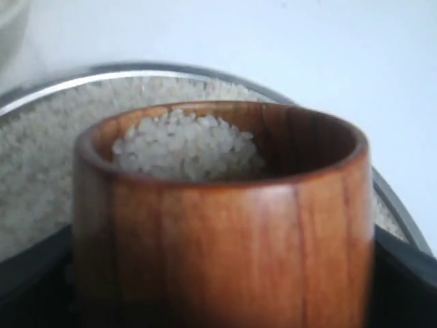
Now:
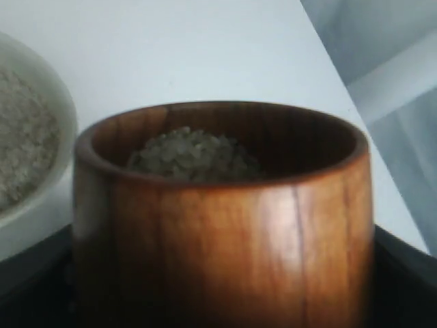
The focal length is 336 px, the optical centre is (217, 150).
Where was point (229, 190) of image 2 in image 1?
moved
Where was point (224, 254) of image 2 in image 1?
moved
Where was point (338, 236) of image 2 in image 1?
moved
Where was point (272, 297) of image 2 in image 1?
moved
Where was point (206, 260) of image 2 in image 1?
moved
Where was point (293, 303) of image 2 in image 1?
moved
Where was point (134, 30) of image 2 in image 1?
out of view
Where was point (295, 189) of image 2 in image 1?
moved
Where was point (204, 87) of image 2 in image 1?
out of view
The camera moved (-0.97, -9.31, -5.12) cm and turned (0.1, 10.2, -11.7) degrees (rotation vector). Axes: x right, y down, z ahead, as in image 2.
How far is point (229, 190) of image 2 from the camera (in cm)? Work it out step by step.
Same point in image 1: it moved, so can't triangulate
Depth ≈ 5.9 cm
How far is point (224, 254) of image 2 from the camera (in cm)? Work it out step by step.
Same point in image 1: it moved, so can't triangulate
Depth ≈ 6.1 cm
